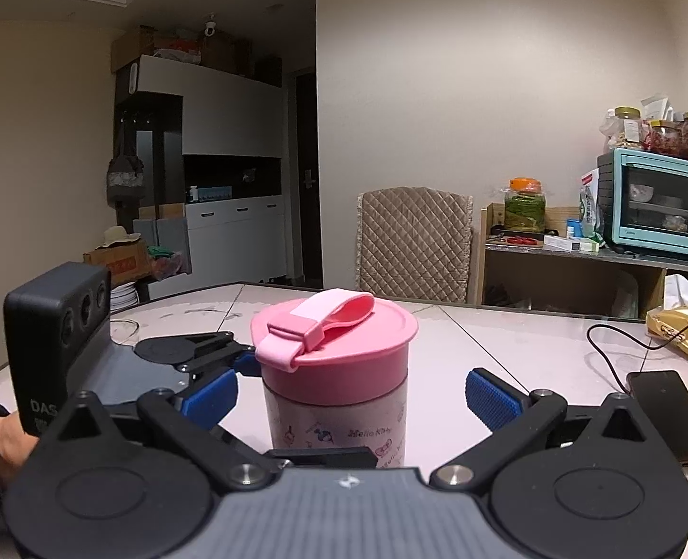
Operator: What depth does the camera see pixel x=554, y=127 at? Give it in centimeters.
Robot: Roughly 103.8cm.
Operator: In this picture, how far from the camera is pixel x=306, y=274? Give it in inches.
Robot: 136.3in or so.
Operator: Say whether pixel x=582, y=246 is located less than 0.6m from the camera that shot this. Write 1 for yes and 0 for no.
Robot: 0
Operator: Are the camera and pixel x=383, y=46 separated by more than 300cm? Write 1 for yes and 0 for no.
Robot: 0
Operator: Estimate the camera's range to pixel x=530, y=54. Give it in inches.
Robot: I'd estimate 39.3in.
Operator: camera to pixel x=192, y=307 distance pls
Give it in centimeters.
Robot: 64.6cm from the camera.
